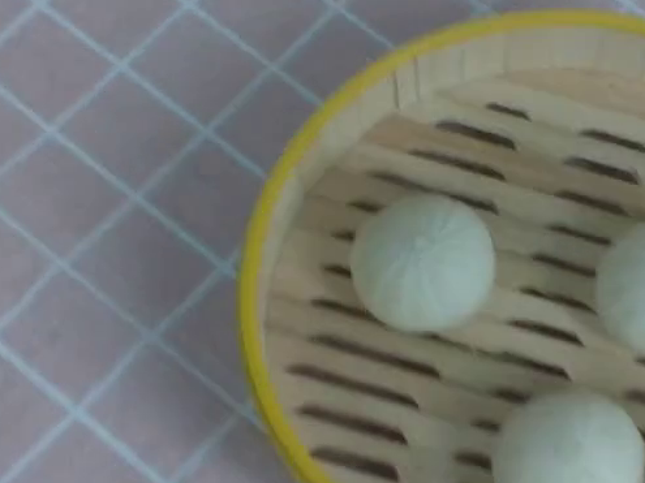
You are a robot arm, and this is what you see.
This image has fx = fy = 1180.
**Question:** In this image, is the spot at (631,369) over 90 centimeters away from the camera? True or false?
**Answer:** False.

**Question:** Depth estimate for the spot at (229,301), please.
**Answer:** Roughly 47.8 centimeters from the viewpoint.

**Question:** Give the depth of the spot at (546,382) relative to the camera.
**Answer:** It's roughly 40.9 centimeters from the lens.

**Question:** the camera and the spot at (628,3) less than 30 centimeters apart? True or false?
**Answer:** False.

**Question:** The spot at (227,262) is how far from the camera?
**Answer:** Looks like 48.5 centimeters.

